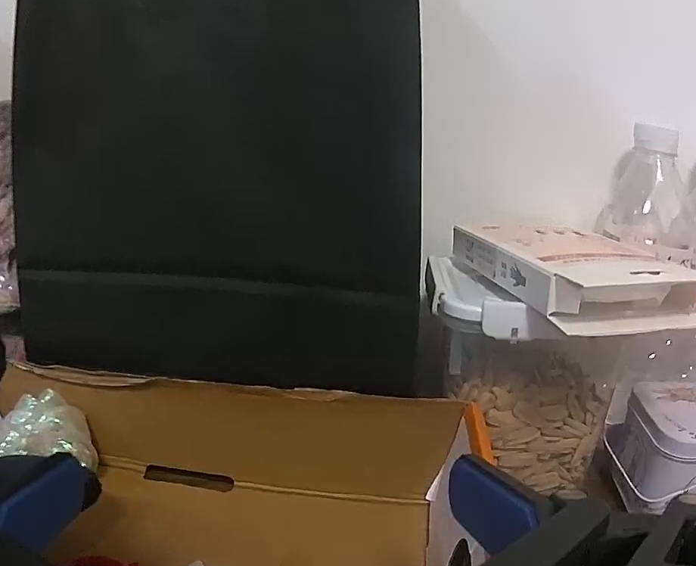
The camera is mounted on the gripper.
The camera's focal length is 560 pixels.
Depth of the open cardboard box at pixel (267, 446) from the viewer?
12.0 in
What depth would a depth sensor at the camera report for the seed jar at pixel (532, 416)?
11.7 in
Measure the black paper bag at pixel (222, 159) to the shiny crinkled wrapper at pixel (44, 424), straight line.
7.1 in
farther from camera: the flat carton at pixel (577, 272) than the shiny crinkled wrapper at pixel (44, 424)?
No
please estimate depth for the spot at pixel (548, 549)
2.8 in
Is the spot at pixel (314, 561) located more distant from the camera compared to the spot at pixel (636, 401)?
No
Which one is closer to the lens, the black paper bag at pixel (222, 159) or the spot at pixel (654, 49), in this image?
The black paper bag at pixel (222, 159)
